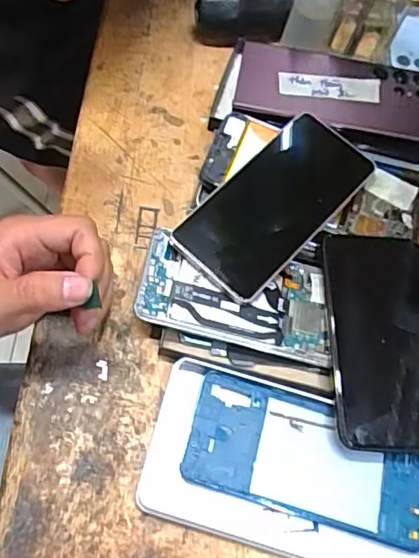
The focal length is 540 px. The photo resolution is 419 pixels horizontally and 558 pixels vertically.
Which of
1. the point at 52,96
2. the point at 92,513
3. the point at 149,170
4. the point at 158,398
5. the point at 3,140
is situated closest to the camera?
the point at 92,513

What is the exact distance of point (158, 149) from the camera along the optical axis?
45.0 cm

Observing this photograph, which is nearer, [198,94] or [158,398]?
[158,398]

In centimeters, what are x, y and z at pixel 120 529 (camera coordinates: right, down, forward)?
(-5.4, 15.2, 31.8)

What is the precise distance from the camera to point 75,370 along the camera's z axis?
35.6 cm

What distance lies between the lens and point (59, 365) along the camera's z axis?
1.165 feet

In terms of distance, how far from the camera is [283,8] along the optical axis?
1.632ft

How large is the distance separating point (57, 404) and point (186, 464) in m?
0.09

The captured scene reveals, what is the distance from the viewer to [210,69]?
0.50 m

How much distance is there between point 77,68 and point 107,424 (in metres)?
0.41

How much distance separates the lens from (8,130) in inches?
27.46

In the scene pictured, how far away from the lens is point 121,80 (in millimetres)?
475

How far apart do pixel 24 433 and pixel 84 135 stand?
9.52 inches

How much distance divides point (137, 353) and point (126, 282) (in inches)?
2.15

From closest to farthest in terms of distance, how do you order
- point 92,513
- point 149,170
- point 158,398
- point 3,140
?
point 92,513, point 158,398, point 149,170, point 3,140

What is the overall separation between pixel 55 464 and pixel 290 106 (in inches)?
12.72

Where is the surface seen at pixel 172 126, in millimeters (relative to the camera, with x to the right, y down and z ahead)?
(-33, -128, 463)

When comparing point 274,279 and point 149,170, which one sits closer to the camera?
point 274,279

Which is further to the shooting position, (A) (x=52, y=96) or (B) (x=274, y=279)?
(A) (x=52, y=96)

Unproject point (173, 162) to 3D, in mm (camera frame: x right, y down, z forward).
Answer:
(-31, -95, 448)

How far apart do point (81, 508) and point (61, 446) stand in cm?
4.0

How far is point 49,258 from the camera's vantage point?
1.074ft

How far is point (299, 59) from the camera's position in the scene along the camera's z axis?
1.527ft
